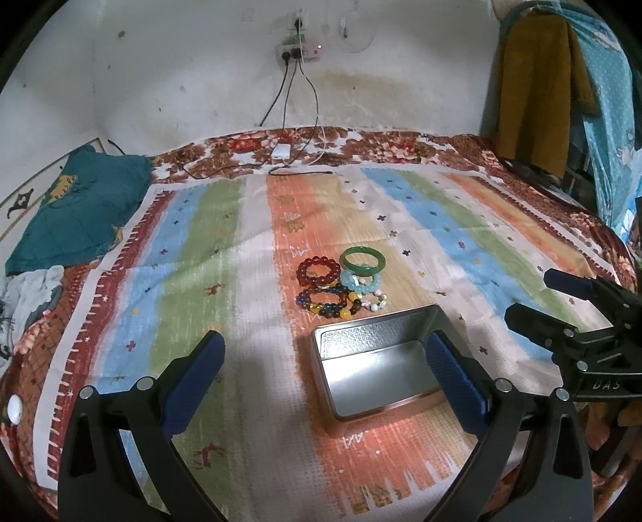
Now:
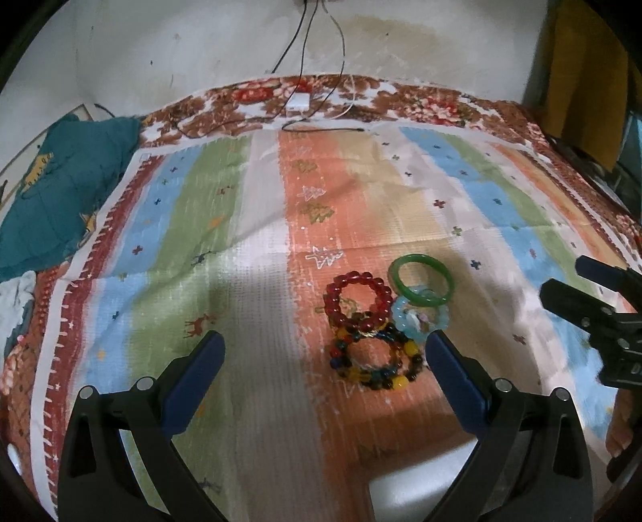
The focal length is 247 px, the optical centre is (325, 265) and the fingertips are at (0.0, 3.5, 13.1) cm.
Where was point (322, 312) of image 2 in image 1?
[295, 279]
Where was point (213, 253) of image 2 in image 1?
[225, 248]
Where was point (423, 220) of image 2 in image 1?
[368, 228]
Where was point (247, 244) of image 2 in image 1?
[247, 243]
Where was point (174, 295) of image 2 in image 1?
[197, 272]
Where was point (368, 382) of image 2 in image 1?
[323, 312]
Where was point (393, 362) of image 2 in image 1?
[340, 303]
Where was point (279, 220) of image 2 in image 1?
[268, 230]
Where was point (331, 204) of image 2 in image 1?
[302, 221]
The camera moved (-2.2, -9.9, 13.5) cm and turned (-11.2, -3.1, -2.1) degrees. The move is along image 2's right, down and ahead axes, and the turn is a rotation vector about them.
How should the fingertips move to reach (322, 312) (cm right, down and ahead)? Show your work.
Match in image 1: (295, 279)
Lens distortion: small
Without the rotation = (295, 279) rotated by (11.2, 3.1, 2.1) degrees = (309, 230)
Shift in y = 230 - 312 = -82 px
Pixels from centre = 230 - 265 = -35 px
Depth = (focal length × move down - pixels from centre × move ahead) / shift = (247 × (-9.9) - (-35) × 13.5) / (-82) = (-2445.3 - (-472.5)) / (-82) = -1972.8 / (-82) = 24.1 cm
Right of the camera = (x - centre x) × depth / focal length = (322 - 325) × 24.1 / 247 = -0.3 cm
Down from the camera = (y - centre y) × depth / focal length = (312 - 265) × 24.1 / 247 = 4.6 cm
Offset = (right, down, depth) - fingertips = (-0.3, 4.6, 24.1) - (0.0, 3.5, 13.1) = (-0.3, 1.1, 11.0) cm
Between the fingers? no
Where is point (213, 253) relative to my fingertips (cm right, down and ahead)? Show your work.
Match in image 1: (225, 248)
Lens distortion: small
Without the rotation = (225, 248) rotated by (11.2, 3.1, 2.1) degrees = (239, 196)
Shift in y = 196 - 253 = -57 px
Pixels from centre = 196 - 265 = -69 px
Depth = (focal length × move down - pixels from centre × move ahead) / shift = (247 × (-9.9) - (-69) × 13.5) / (-57) = (-2445.3 - (-931.5)) / (-57) = -1513.8 / (-57) = 26.6 cm
Right of the camera ≈ -13.0 cm
Down from the camera ≈ -1.4 cm
Offset = (right, down, depth) - fingertips = (-13.0, -1.4, 26.6) - (0.0, 3.5, 13.1) = (-13.0, -4.9, 13.5) cm
Between the fingers? no
